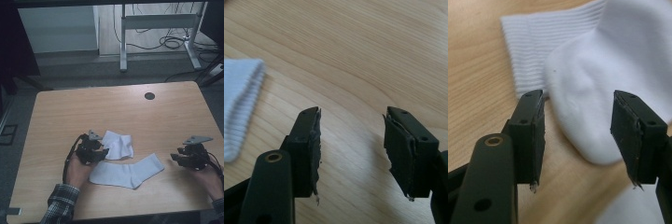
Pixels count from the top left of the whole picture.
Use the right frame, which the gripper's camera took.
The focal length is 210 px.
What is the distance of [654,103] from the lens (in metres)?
0.145

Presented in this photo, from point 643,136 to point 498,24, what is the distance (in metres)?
0.142

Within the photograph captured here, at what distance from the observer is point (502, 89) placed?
0.478 feet

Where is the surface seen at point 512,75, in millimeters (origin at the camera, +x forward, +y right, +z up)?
(150, -33, 25)

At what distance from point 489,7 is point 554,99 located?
98 mm

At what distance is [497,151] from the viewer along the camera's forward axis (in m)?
0.070

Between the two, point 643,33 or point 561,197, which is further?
point 643,33

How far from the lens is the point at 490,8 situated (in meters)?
0.173

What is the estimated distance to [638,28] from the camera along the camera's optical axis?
157 mm

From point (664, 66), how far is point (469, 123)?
5.41 inches

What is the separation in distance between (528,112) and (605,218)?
0.252ft

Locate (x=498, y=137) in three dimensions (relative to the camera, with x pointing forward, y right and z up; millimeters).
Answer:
(77, -22, -9)

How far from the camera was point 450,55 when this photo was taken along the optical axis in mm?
155

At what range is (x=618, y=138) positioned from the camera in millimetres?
99

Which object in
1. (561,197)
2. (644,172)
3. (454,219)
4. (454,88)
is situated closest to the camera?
(454,219)

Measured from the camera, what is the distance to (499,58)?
0.155m
